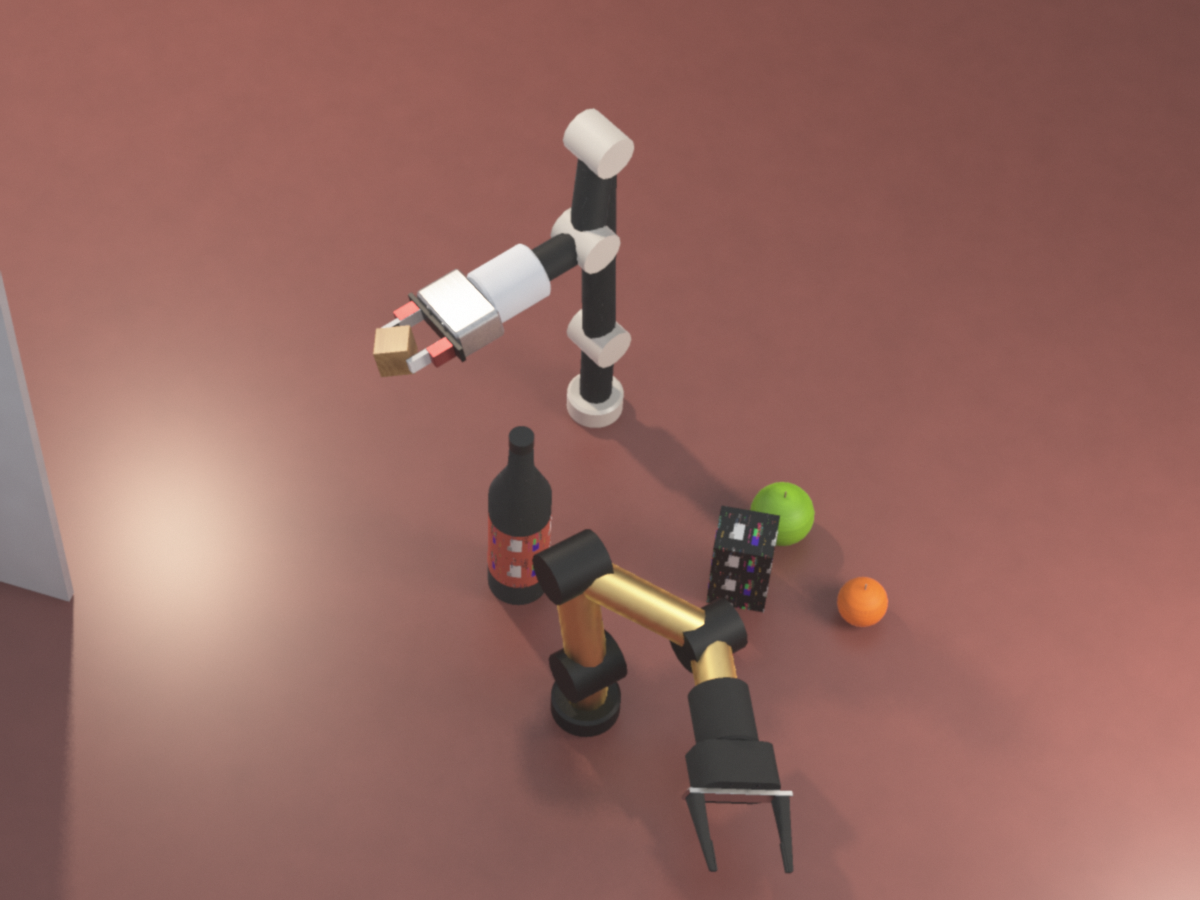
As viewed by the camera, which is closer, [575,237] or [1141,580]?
[575,237]

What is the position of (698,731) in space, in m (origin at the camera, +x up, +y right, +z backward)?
(-0.318, 0.111, -2.945)

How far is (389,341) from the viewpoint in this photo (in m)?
2.967

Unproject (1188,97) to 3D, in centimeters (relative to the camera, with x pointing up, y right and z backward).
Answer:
(51.1, 85.4, -378.8)

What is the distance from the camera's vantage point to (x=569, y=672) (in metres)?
3.026

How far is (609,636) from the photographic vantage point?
3.055 metres

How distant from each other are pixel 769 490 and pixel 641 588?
1.155 feet

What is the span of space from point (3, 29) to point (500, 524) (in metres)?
1.224

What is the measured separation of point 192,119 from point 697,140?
2.344 feet

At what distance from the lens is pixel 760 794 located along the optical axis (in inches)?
115.05

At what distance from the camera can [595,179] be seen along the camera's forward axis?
2988 mm

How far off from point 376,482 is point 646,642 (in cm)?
41.3

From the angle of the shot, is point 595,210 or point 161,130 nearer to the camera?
point 595,210

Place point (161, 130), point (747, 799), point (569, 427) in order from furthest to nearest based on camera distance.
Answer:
point (161, 130), point (569, 427), point (747, 799)

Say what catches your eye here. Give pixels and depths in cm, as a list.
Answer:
- bottle [518,522]: 308.3 cm
- cube [394,350]: 295.6 cm

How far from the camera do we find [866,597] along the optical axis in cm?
318.9

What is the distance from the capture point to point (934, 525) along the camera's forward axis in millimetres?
3324

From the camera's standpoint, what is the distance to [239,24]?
149.64 inches
